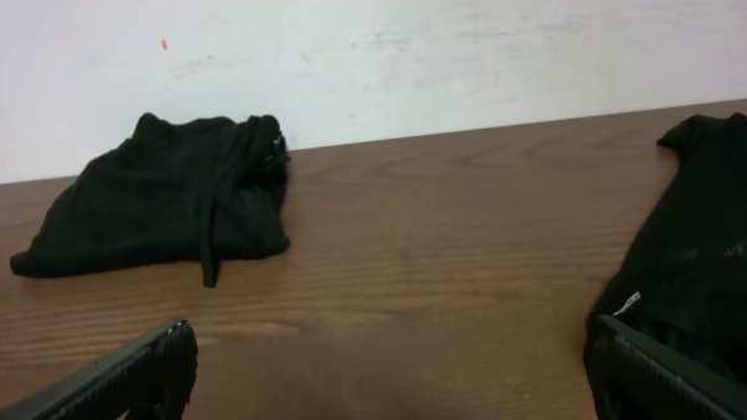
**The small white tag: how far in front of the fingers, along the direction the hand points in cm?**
17.7 centimeters

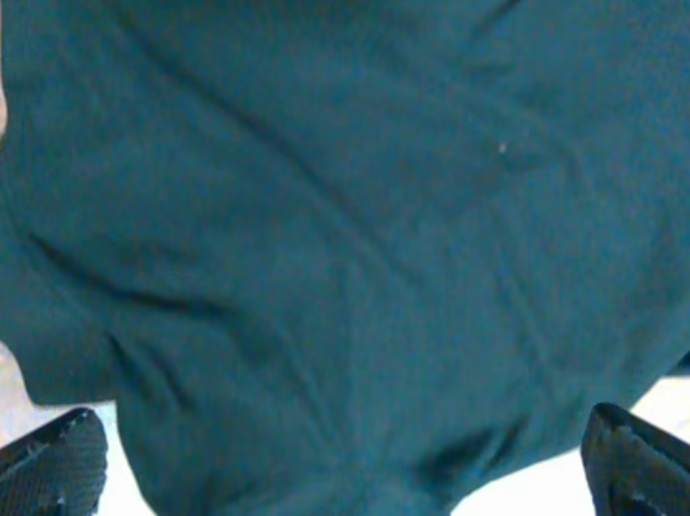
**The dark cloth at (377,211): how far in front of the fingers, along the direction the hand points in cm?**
23.3 centimeters

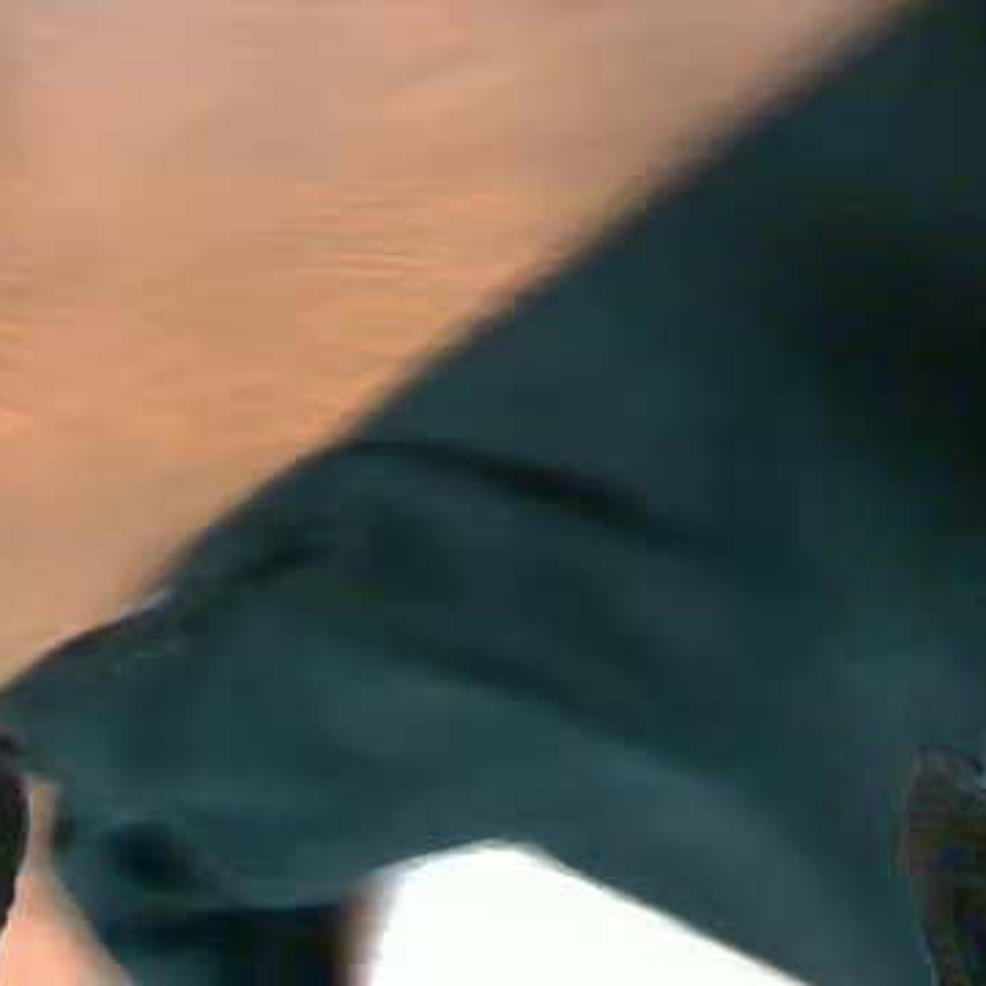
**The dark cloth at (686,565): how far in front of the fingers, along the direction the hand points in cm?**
18.6 centimeters

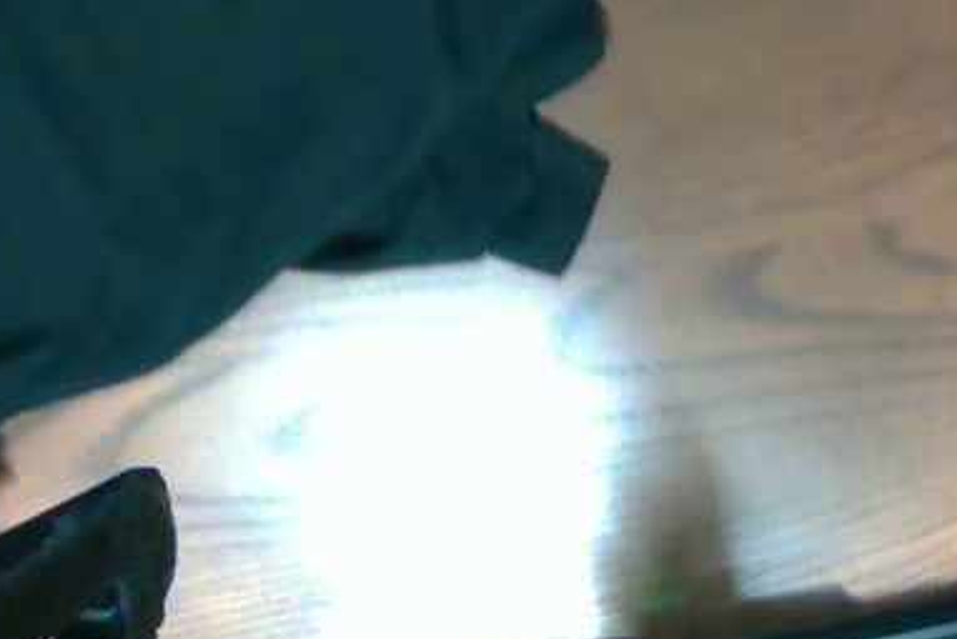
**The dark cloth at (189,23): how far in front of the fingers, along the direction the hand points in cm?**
31.1 centimeters

